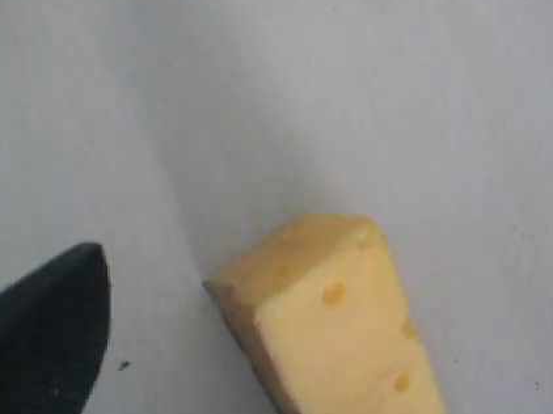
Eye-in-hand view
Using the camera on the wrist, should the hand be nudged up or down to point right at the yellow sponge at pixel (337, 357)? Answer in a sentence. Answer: For the fingers to point right at the yellow sponge at pixel (337, 357), the wrist-cam view says move down.
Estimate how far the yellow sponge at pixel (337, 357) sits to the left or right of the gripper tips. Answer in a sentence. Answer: Seen from the wrist camera, the yellow sponge at pixel (337, 357) is offset from the fingertips by 0.005 m to the left.
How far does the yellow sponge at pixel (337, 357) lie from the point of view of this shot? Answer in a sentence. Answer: The yellow sponge at pixel (337, 357) lies at roughly 0.129 m from the camera.
